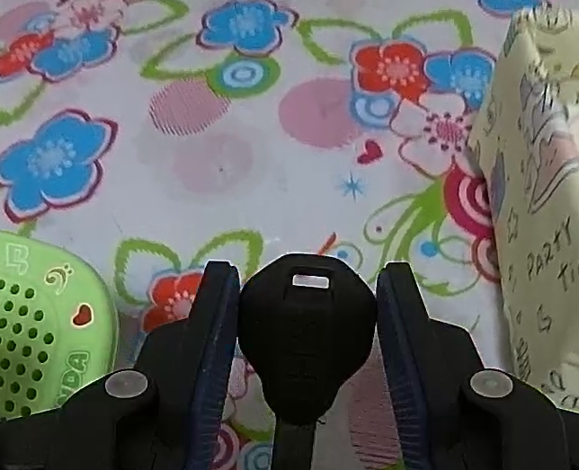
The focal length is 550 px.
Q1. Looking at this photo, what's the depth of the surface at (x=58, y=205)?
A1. 295 mm

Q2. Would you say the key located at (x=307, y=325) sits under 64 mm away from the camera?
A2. No

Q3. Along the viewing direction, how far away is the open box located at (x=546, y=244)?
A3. 172 mm

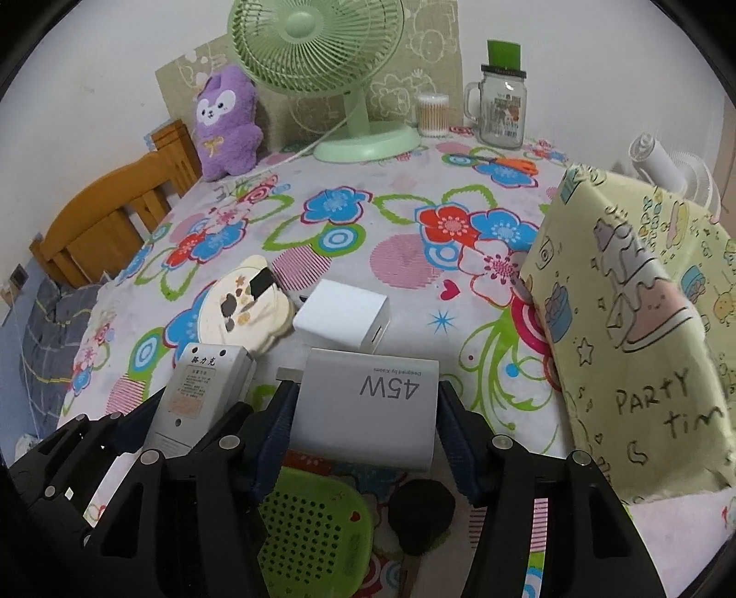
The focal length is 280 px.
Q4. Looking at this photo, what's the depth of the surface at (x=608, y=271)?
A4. 83 mm

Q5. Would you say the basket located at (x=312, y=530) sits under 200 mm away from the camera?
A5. Yes

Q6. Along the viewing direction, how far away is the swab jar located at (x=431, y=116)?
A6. 371 mm

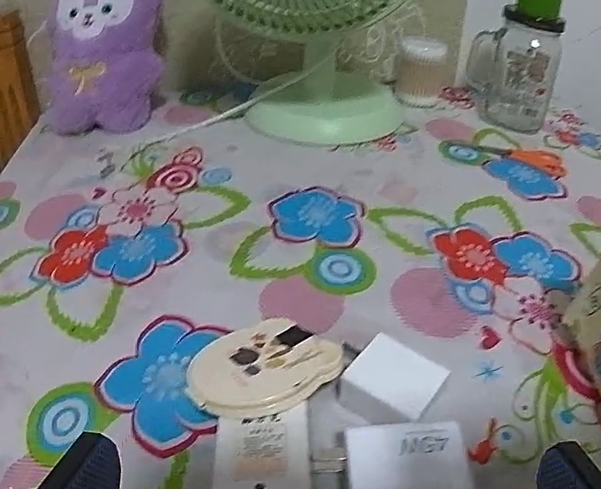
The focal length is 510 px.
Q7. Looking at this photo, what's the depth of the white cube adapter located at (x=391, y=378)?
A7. 243 mm

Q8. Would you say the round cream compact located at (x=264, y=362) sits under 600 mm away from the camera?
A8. Yes

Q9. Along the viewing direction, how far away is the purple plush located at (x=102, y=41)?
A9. 463 mm

